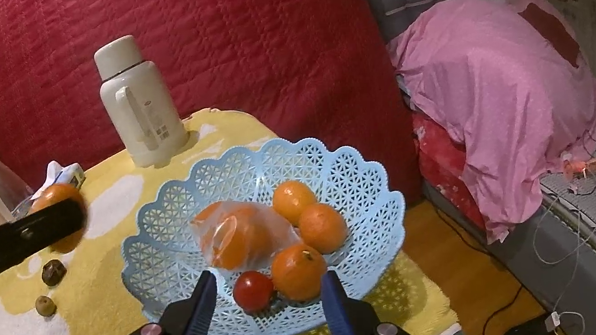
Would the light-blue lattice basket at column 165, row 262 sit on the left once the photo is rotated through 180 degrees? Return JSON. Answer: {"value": "no"}
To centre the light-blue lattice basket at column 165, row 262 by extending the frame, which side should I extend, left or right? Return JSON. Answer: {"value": "left"}
